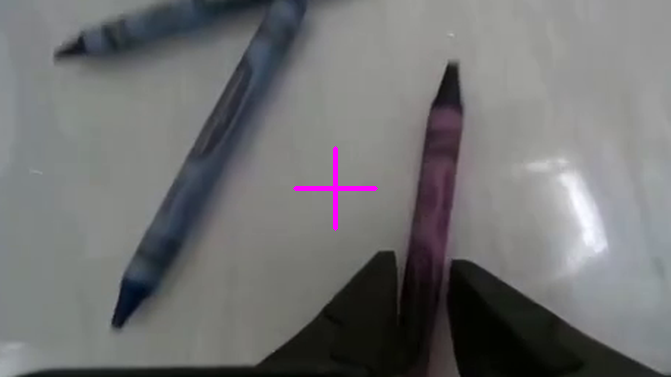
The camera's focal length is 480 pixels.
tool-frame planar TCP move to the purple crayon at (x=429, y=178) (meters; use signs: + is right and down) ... -0.002, -0.027
